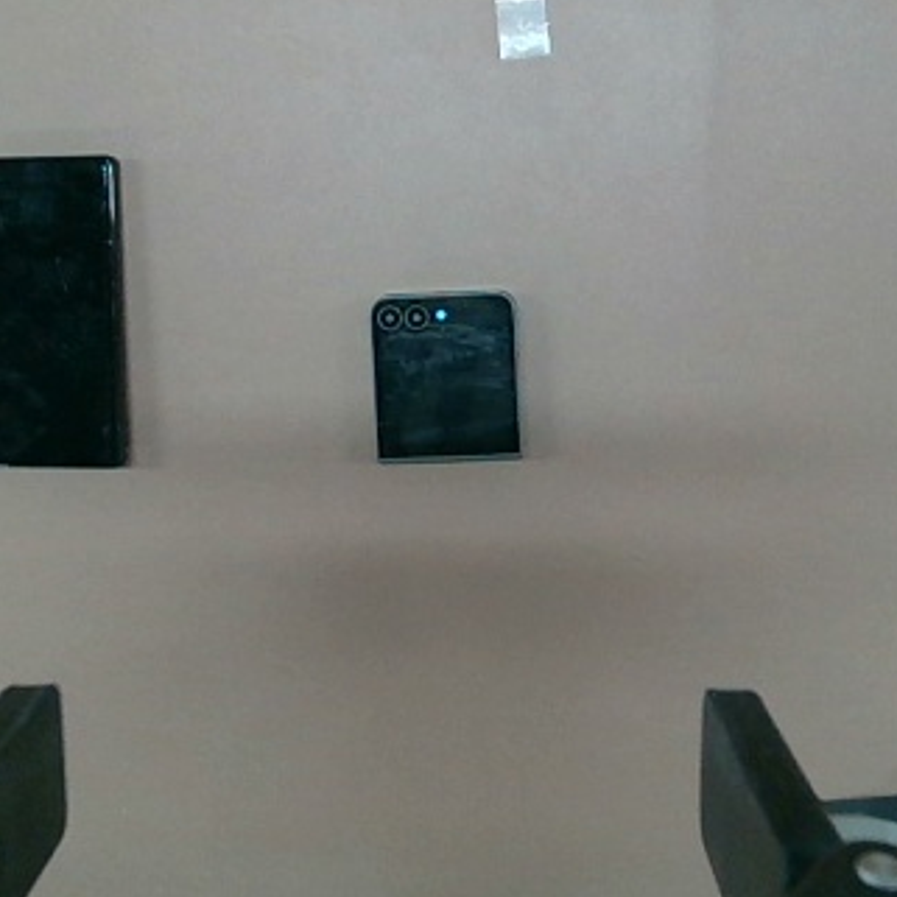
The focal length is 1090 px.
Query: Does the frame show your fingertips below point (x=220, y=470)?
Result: Yes
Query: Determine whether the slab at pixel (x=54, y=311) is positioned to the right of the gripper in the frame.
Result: No
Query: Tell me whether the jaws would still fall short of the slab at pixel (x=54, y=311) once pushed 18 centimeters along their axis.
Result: Yes
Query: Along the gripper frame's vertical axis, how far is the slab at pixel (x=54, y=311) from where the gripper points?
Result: Up by 2.5 centimeters
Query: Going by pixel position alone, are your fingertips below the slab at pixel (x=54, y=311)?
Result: Yes
